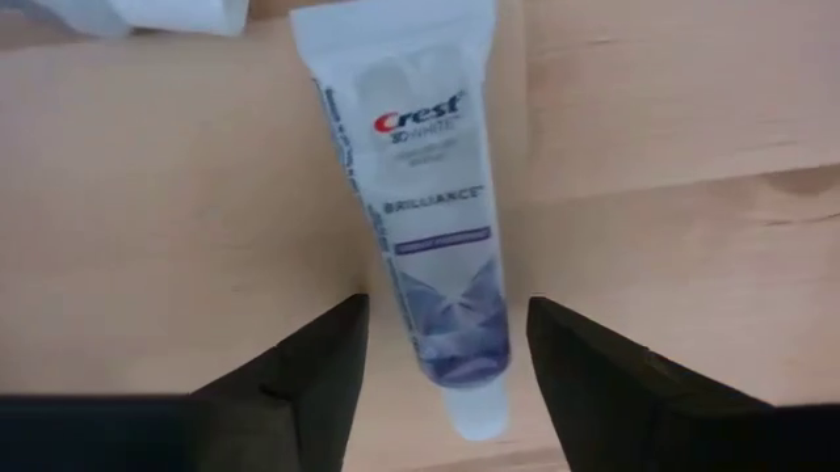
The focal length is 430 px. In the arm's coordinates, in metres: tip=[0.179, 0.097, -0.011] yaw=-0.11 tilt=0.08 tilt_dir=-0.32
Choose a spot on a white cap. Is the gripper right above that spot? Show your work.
White cap: pixel (477, 405)
Where the gripper would land: (457, 312)
Error right in the image ≈ 0.006 m
Error up in the image ≈ -0.028 m
Image right, in the arm's axes = (cos(yaw), sin(yaw)) = (cos(-0.11), sin(-0.11)) = (0.994, -0.110)
Image up, in the arm's axes = (-sin(yaw), cos(yaw)) = (0.110, 0.994)
Move = error right * image right + error up * image up = 0.006 * (0.994, -0.110) + (-0.028) * (0.110, 0.994) = (0.003, -0.028) m
Target = tip + move = (0.179, 0.097) + (0.003, -0.028) = (0.182, 0.069) m
Distance to move = sqrt(0.003^2 + (-0.028)^2) = 0.028 m
Lined up (within 0.02 m)? 0.028 >= 0.02, so no
